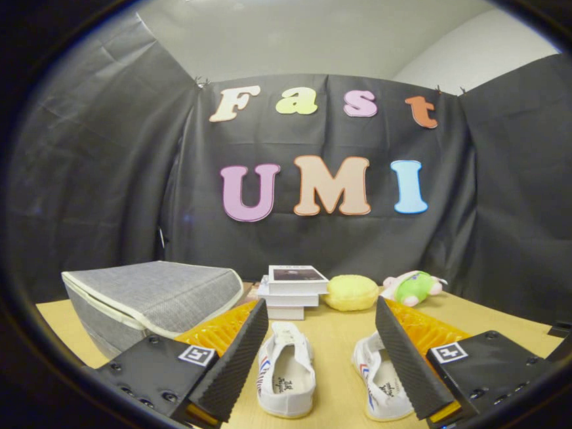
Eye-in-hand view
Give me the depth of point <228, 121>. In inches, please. approximately 42.9 inches
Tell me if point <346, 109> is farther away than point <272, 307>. yes
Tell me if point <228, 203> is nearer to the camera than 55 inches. yes
